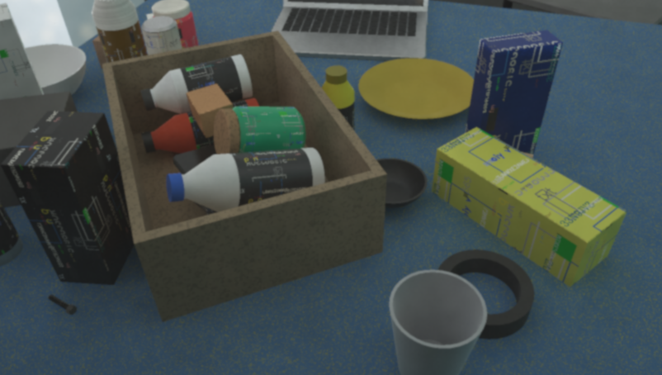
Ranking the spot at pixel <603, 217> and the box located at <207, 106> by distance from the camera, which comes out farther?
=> The box located at <207, 106>
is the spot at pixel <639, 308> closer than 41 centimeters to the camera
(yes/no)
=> No
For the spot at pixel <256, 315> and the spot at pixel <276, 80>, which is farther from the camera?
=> The spot at pixel <276, 80>
